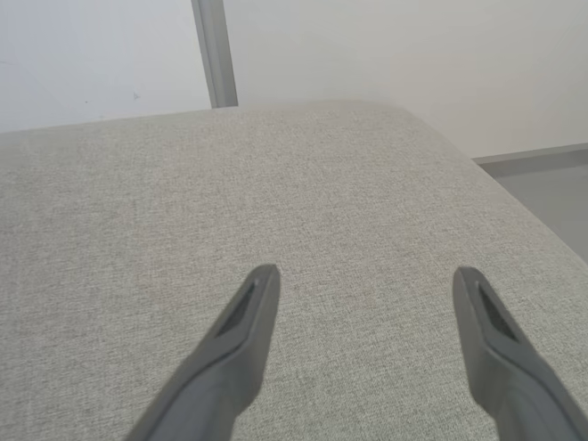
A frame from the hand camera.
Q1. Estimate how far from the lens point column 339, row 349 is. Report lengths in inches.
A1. 8.8 inches

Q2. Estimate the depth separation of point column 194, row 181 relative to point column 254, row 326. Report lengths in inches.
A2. 9.9 inches

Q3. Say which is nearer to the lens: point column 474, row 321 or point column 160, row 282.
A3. Point column 474, row 321

